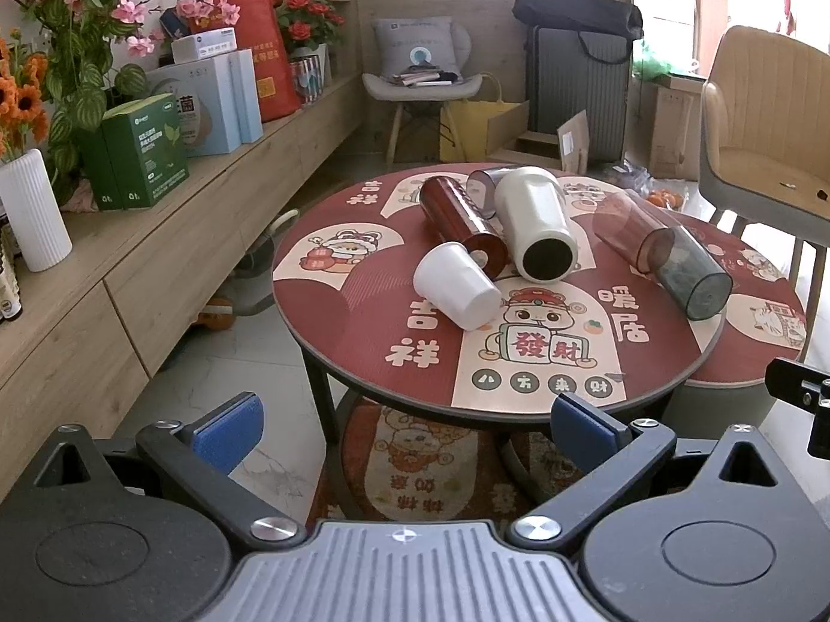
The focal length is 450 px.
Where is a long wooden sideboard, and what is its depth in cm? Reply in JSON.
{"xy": [104, 318], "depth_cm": 57.6}
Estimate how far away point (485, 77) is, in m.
1.851
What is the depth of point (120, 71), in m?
0.710
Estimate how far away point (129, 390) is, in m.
0.640
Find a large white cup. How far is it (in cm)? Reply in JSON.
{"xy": [530, 210], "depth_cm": 45.2}
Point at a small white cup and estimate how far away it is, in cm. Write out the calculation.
Location: (447, 277)
Edges: (427, 253), (483, 324)
Size in pixels = √((483 − 427)² + (324 − 253)²) = 90 px
Real size ≈ 8.1 cm
Distance from the camera = focal length × real size ÷ size in pixels = 450 × 8.1 ÷ 90 = 40.5 cm
